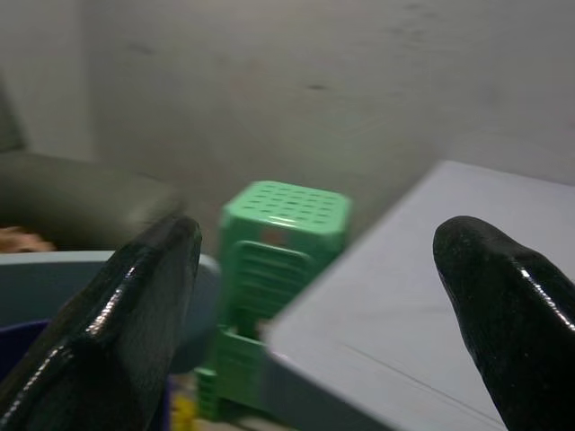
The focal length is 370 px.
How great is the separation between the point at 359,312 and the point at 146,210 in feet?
2.288

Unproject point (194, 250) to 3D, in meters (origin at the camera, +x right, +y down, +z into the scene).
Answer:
(-0.024, 0.011, 0.095)

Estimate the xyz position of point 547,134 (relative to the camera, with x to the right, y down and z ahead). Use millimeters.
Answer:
(569, -167, 795)

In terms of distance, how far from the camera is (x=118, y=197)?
85.3 cm

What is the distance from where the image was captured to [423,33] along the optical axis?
2.717 feet

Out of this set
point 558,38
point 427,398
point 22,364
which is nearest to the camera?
point 22,364

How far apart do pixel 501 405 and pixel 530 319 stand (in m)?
0.021

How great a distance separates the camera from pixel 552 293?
2.48 inches

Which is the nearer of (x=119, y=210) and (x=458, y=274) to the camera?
(x=458, y=274)

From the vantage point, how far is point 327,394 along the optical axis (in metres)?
0.187

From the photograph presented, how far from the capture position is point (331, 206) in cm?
86.3

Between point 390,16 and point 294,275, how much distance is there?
63.6 centimetres

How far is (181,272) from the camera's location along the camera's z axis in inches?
3.27

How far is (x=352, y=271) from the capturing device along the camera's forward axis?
0.299 m

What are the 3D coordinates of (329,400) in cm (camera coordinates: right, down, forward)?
(2.1, 9.8, 18.7)

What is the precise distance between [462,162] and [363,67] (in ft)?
1.081

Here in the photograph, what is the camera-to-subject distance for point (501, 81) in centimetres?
80.0

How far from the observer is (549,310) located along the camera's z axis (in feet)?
0.200

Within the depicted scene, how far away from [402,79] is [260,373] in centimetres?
82.3

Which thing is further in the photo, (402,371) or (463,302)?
(402,371)

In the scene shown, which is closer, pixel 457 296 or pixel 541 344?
pixel 541 344

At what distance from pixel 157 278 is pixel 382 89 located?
0.912 m

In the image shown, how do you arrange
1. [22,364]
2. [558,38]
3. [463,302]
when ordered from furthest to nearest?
1. [558,38]
2. [463,302]
3. [22,364]
